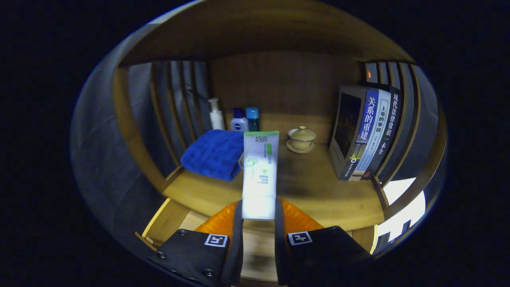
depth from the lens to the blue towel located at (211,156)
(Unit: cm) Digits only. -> 31.6
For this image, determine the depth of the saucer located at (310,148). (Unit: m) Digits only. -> 0.393
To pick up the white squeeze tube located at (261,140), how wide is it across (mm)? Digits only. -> 33
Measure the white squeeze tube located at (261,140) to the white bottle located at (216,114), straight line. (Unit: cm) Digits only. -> 34.9
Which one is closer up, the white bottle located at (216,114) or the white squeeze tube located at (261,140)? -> white squeeze tube
